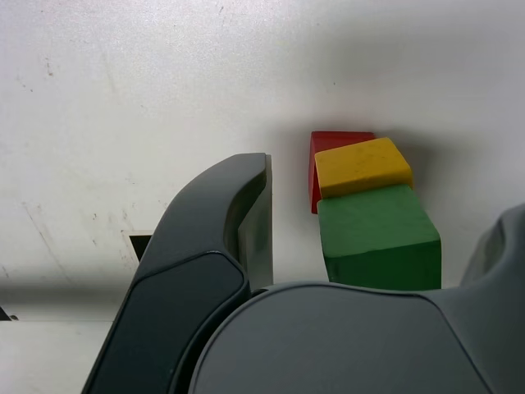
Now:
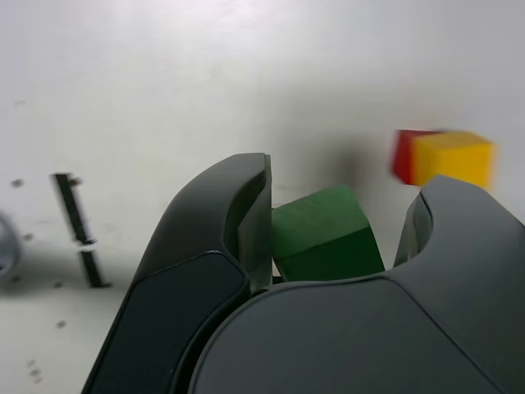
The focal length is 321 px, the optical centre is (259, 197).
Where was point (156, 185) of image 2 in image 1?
[30, 216]
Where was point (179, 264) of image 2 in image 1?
on the gripper
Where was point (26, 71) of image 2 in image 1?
out of view
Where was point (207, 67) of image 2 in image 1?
[41, 69]
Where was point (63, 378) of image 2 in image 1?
out of view
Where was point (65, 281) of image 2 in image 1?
out of view
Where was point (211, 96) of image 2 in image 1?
[59, 107]
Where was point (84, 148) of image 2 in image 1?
out of view
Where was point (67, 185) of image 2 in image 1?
out of view
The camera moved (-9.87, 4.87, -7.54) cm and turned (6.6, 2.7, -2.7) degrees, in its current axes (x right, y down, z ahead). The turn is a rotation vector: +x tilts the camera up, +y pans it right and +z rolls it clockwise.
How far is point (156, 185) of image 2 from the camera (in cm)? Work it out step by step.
Match in image 1: (30, 216)
Lens distortion: small
Corrected for the turn = (30, 216) rotated by (-6.6, -2.7, 2.7) degrees = (2, 243)
Shift in x = 2 - 156 = -154 px
Pixels from centre = 2 - 259 = -257 px
Depth = (focal length * move right - pixels from centre * move ahead) / shift = (321 * (-9.87) - (-257) * (-7.54)) / (-154) = (-3168.27 - 1937.78) / (-154) = -5106.05 / (-154) = 33.2 cm
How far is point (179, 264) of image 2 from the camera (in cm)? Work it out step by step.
Match in image 1: it moves with the camera, so can't triangulate
Depth by eye ~ 7.4 cm
